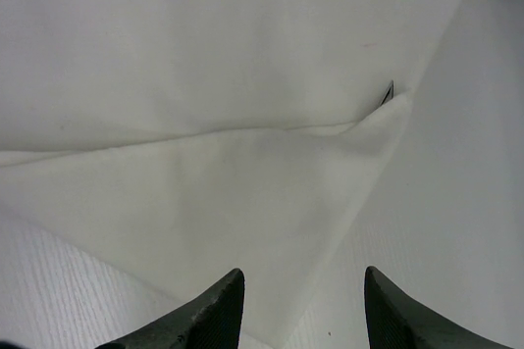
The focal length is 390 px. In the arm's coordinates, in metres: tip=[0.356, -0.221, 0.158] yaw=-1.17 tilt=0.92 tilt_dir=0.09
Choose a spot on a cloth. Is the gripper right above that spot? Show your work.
Cloth: at (263, 201)
Spot straight below the gripper: (231, 246)
Error right in the picture ≈ 0.025 m
Error up in the picture ≈ 0.033 m
Picture right, in the arm's axes = (cos(yaw), sin(yaw)) = (cos(-1.17), sin(-1.17)) = (0.390, -0.921)
Picture up, in the arm's axes = (-sin(yaw), cos(yaw)) = (0.921, 0.390)
Move = error right * picture right + error up * picture up = 0.025 * (0.390, -0.921) + 0.033 * (0.921, 0.390) = (0.040, -0.010) m
Target = tip + move = (0.356, -0.221) + (0.040, -0.010) = (0.396, -0.231) m
Distance to move = sqrt(0.040^2 + (-0.010)^2) = 0.041 m
Lined up (within 0.02 m)? 0.041 >= 0.02, so no
